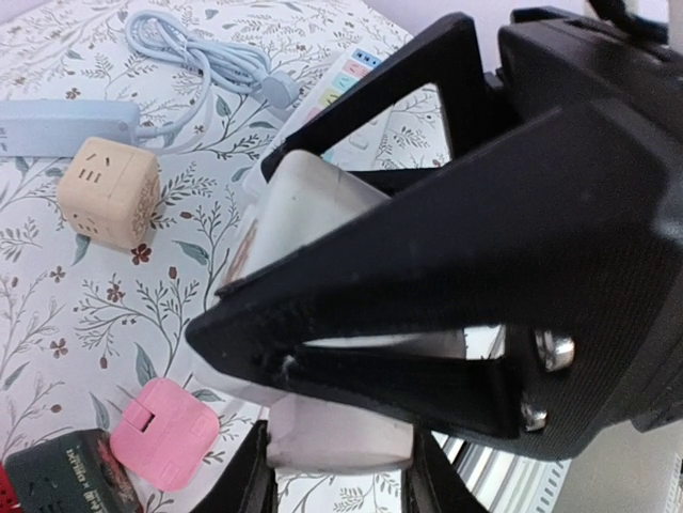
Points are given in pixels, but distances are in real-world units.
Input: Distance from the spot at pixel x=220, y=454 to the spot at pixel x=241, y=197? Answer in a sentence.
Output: The distance separating the spot at pixel x=241, y=197 and the spot at pixel x=220, y=454 is roughly 7.9 in.
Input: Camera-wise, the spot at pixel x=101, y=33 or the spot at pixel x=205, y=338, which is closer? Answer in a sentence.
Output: Between the spot at pixel x=101, y=33 and the spot at pixel x=205, y=338, the one more in the foreground is the spot at pixel x=205, y=338.
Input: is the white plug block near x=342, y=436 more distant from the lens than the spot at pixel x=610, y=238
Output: Yes
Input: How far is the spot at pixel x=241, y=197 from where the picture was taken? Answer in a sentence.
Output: The spot at pixel x=241, y=197 sits 11.6 in from the camera.
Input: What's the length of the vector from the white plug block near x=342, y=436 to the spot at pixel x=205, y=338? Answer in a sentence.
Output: distance from the white plug block near x=342, y=436 to the spot at pixel x=205, y=338 is roughly 1.4 in
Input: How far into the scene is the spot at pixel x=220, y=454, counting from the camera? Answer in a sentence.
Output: From the lens, the spot at pixel x=220, y=454 is about 8.2 in away.
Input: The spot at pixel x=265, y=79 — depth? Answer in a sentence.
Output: Judging by eye, the spot at pixel x=265, y=79 is 12.5 in from the camera.
